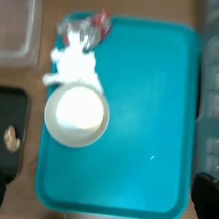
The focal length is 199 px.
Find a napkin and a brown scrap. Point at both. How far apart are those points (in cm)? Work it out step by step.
Napkin: pixel (74, 64), depth ≈ 39.4 cm
Brown scrap: pixel (11, 138), depth ≈ 38.1 cm
Offset across the image ≈ 18.9 cm
Depth offset = 39.4 - 38.1 = 1.3 cm
Total distance = √(offset across the image² + depth offset²) = √(18.9² + 1.3²) = 18.9 cm
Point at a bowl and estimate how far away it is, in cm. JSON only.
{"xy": [77, 116], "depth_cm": 40.3}
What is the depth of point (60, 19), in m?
0.44
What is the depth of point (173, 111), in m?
0.42
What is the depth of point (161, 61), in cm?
42.8
